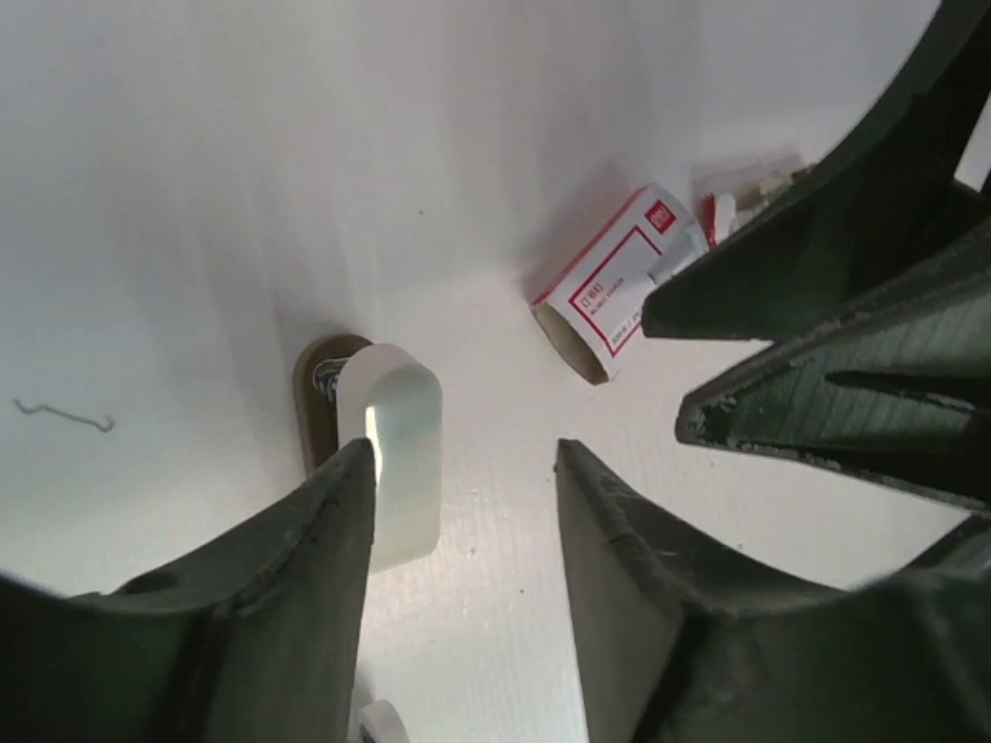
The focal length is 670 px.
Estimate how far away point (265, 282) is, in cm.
18.3
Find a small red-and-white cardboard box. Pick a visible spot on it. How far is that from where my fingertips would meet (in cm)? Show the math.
Where the fingertips would meet: at (465, 455), depth ≈ 14.9 cm
Small red-and-white cardboard box: at (649, 240), depth ≈ 23.8 cm
Ahead = object depth − fingertip depth = 23.8 − 14.9 = 8.9 cm
Right of the fingertips ≈ 6.4 cm
Down from the fingertips ≈ -6.6 cm
Total distance = √(ahead² + right² + down²) = √(8.9² + 6.4² + (-6.6)²) = 12.8 cm
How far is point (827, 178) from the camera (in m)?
0.18
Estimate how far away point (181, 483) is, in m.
0.17
